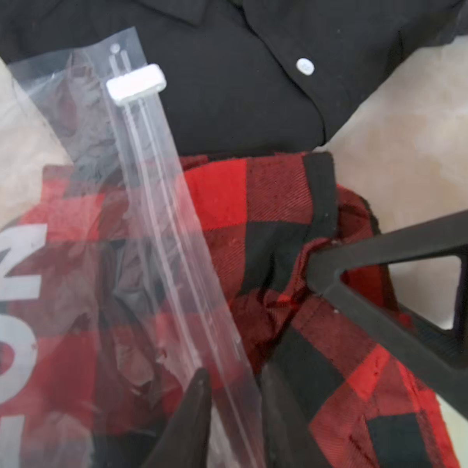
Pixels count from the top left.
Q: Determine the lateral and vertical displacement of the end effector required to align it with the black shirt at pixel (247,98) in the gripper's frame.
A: right 0.8 centimeters, up 8.3 centimeters
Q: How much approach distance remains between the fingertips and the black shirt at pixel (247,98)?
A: 11.3 centimeters
